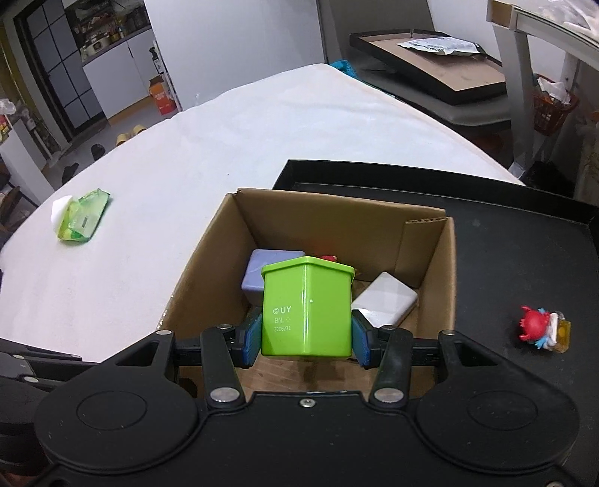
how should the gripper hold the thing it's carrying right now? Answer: gently but firmly, by its sides
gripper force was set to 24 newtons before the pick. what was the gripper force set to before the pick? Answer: it was set to 24 newtons.
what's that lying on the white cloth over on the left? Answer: a crumpled green and white packet
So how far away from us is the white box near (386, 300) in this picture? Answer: Somewhere near 0.197m.
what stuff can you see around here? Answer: cardboard box, green container, small toy, green packet, black tray, white-covered table
